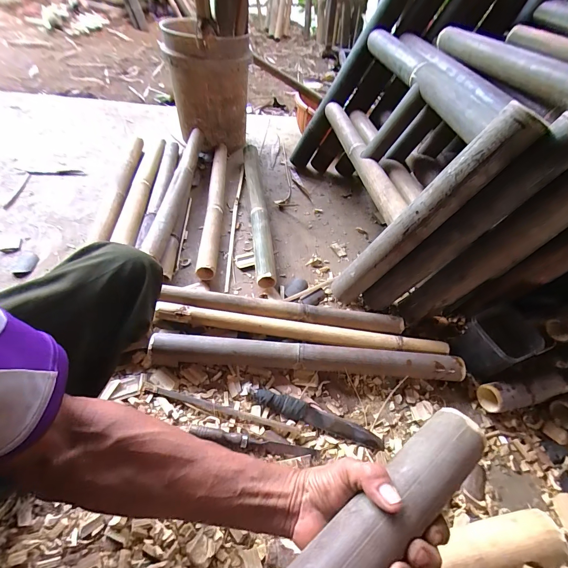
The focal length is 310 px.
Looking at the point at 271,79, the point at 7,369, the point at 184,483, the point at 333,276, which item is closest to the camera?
the point at 7,369

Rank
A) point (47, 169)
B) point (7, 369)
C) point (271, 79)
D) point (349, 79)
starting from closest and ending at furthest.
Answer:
point (7, 369) < point (349, 79) < point (47, 169) < point (271, 79)

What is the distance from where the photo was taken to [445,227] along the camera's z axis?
23.88 inches

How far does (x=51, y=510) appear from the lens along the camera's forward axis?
1.614ft

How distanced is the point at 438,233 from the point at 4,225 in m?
1.135

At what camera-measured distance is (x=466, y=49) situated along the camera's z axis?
670mm

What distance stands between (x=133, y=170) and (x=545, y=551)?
1.294 m

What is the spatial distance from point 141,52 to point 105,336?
7.694 feet

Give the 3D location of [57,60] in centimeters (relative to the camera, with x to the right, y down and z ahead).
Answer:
(-146.9, -145.2, 200.2)

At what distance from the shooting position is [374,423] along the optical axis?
61.1 cm

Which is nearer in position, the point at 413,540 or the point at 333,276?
the point at 413,540

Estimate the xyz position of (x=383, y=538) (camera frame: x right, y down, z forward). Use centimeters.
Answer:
(8.0, 20.6, 24.9)

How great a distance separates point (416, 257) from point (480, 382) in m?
0.308

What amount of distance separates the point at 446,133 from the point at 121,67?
2.297 metres

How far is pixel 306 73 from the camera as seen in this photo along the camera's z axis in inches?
88.35

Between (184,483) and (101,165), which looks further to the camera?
(101,165)

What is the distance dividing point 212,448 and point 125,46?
9.019 ft

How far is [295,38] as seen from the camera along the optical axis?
2315 millimetres

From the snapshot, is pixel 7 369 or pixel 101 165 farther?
pixel 101 165

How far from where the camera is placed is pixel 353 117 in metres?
0.975

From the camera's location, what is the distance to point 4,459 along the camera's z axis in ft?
0.815

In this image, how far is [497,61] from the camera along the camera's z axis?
2.050ft

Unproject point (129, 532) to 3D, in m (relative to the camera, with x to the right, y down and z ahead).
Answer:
(-0.239, 0.385, 0.479)
